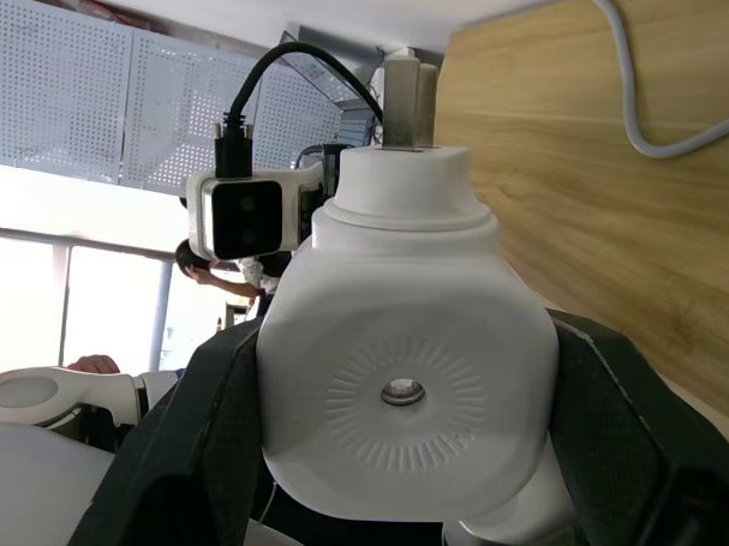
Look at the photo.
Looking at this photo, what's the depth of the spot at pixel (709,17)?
28.2 centimetres
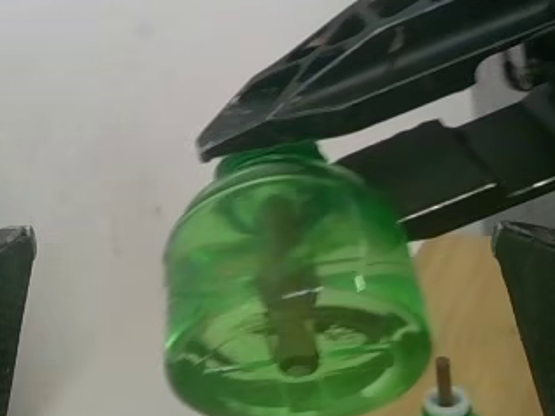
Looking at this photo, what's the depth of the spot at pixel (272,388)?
11.0 centimetres
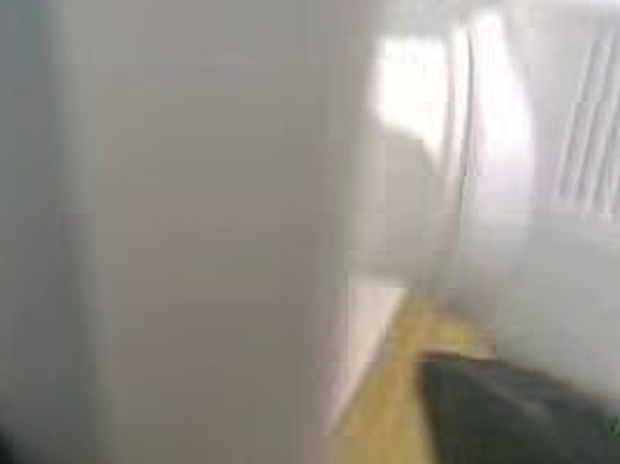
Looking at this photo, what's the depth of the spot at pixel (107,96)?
6.0 centimetres
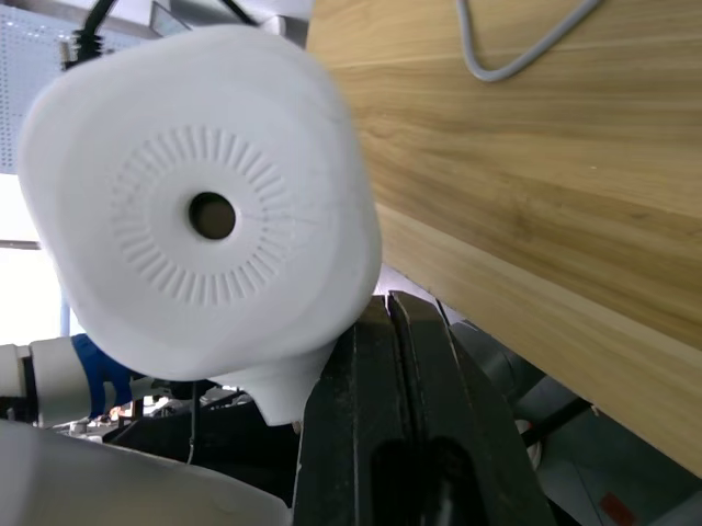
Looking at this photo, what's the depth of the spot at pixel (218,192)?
6.4 centimetres
